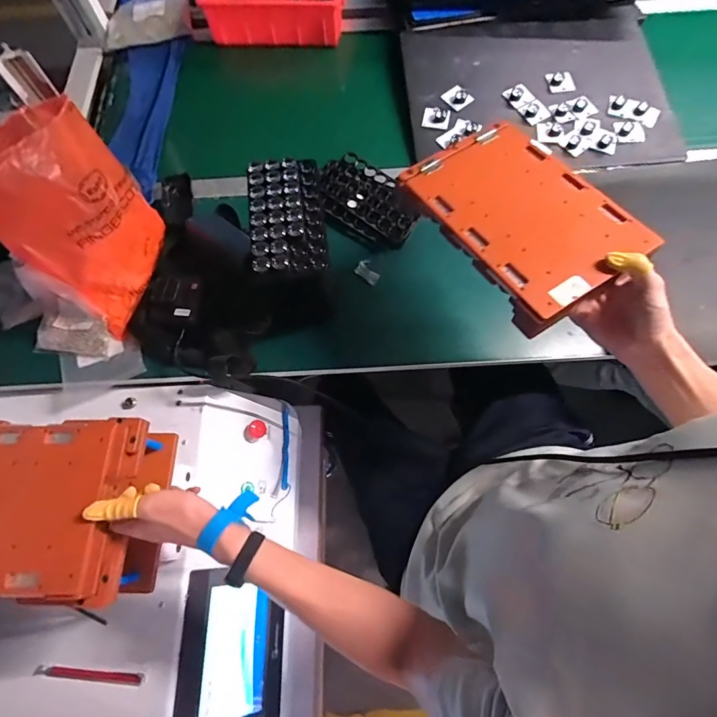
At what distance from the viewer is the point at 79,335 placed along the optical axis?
2.084 ft

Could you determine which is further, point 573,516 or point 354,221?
point 354,221

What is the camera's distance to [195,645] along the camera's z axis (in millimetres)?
539

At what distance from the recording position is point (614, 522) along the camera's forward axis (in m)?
0.264

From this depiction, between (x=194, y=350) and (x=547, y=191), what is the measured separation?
51.7 cm

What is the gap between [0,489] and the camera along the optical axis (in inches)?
16.84

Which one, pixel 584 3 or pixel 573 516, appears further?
pixel 584 3

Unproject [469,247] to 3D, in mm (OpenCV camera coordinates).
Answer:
(120, -120, 454)

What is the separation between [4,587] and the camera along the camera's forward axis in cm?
39.5

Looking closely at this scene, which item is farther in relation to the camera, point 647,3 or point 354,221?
point 647,3

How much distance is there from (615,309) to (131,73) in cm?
103.3

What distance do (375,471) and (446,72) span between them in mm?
782

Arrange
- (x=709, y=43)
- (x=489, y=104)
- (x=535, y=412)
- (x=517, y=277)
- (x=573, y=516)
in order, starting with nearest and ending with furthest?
1. (x=573, y=516)
2. (x=517, y=277)
3. (x=535, y=412)
4. (x=489, y=104)
5. (x=709, y=43)

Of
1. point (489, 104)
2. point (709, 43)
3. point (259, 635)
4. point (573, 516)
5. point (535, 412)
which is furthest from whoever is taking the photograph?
point (709, 43)

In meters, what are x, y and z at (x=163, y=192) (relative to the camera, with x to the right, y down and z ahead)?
(-0.345, -0.293, 0.739)

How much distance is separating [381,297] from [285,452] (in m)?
0.305

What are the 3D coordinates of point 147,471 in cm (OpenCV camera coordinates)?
(-25.6, 13.8, 50.8)

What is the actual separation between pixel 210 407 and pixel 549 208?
0.528m

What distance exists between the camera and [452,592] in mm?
474

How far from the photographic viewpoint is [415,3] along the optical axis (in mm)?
821

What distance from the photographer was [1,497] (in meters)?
0.425

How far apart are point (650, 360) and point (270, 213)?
18.62 inches

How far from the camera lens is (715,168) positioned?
0.677m
